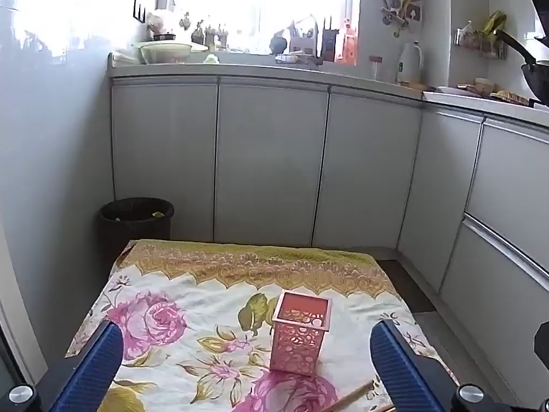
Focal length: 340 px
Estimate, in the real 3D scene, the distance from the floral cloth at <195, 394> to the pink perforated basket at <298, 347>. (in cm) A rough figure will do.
16
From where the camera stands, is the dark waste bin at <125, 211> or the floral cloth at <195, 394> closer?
floral cloth
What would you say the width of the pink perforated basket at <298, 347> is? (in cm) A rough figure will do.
7
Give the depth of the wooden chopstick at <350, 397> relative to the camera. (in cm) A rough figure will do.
43
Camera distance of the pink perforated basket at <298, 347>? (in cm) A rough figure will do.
45
